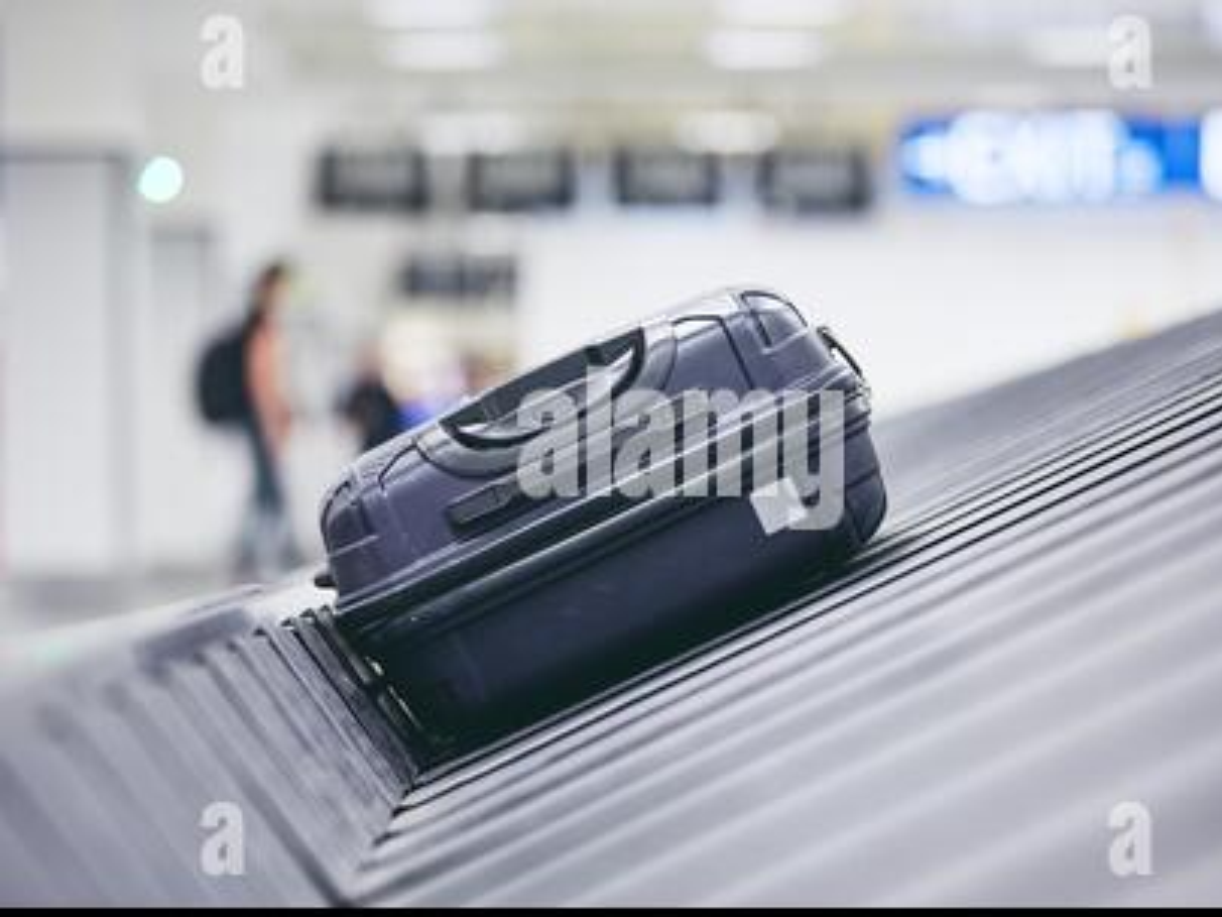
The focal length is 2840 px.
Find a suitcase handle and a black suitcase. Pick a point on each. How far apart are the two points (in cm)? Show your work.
Suitcase handle: at (558, 379), depth ≈ 330.3 cm
Black suitcase: at (600, 509), depth ≈ 322.4 cm
Difference across the image ≈ 15.9 cm
Depth difference = 330.3 − 322.4 = 7.9 cm
Total distance = √(difference across the image² + depth difference²) = √(15.9² + 7.9²) = 17.8 cm
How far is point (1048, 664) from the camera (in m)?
2.856
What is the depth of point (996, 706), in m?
2.816
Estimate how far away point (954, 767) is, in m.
2.722
